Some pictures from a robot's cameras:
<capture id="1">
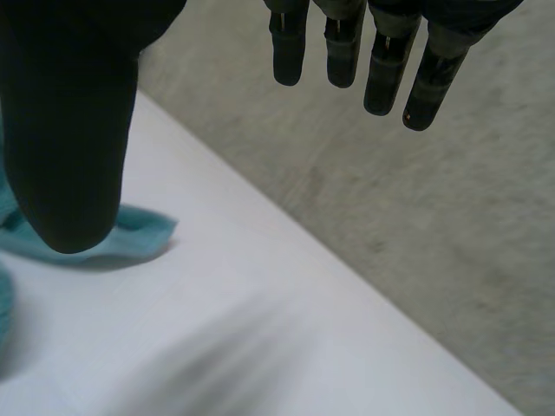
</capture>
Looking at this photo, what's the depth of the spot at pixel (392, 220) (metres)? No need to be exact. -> 0.65 meters.
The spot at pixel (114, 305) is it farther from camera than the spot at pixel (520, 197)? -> Nope.
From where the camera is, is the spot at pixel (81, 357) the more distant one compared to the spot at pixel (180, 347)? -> Nope.
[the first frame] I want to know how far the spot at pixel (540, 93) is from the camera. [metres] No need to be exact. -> 0.51 meters.
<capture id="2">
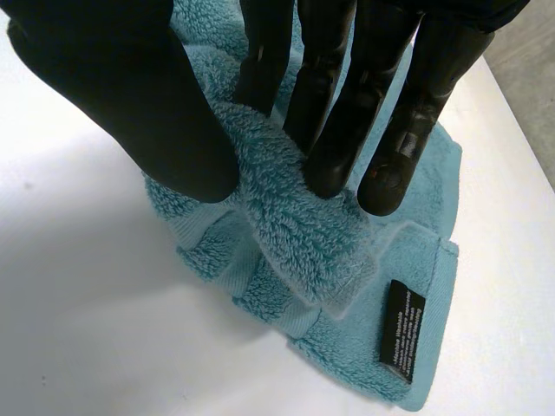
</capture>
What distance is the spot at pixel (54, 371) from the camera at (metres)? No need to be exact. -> 0.17 meters.
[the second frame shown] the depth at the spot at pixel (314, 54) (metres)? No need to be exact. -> 0.14 meters.
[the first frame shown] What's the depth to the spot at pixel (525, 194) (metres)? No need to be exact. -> 0.54 meters.
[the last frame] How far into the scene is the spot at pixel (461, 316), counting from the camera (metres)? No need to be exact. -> 0.33 meters.
